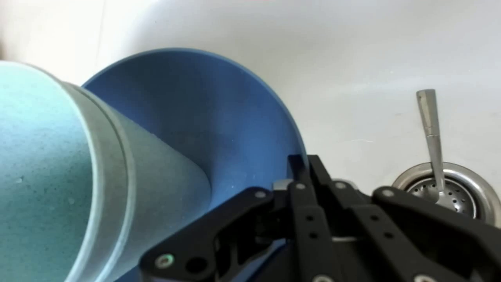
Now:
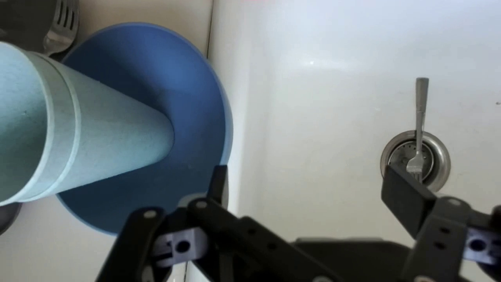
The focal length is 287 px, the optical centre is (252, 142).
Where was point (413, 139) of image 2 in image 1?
[431, 175]
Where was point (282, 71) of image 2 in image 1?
hidden
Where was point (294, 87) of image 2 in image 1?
hidden
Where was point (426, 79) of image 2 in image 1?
[432, 91]
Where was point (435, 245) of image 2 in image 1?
on the gripper
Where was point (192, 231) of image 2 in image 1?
on the gripper
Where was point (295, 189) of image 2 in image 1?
hidden
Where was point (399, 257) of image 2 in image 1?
on the gripper
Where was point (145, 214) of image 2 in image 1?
on the gripper
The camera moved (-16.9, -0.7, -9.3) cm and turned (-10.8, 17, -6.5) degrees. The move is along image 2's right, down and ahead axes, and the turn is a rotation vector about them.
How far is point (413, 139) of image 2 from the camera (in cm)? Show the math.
Match in image 1: (431, 175)
Lens distortion: small
Corrected for the turn = (431, 175) rotated by (10.8, -17, 6.5) degrees = (326, 133)
Shift in x = 326 − 413 = -87 px
Pixels from centre = 326 − 252 = 74 px
Depth = (focal length × move right − pixels from centre × move ahead) / shift = (287 × (-16.9) − 74 × (-9.3)) / (-87) = (-4850.3 − (-688.2)) / (-87) = -4162.1 / (-87) = 47.8 cm
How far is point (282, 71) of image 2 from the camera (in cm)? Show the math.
Match in image 1: hidden, so can't triangulate
Depth by eye ≈ 46.5 cm
